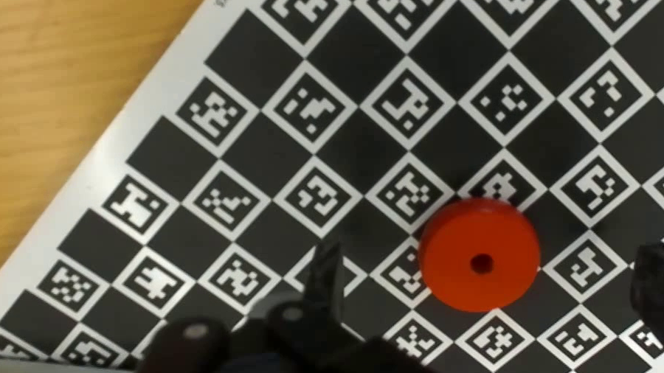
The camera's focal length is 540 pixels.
Relative to the camera, is pixel (483,351) nearer than pixel (645,4)? Reply YES or NO.
=> NO
Quick one: depth of pixel (249,149)? Roughly is fine.
=> approximately 16 cm
If I'm looking through this camera, how far away is pixel (214,4)? Roughly is fine.
=> approximately 15 cm
Estimate the camera's range to pixel (626,235). Roughly is fine.
=> approximately 16 cm
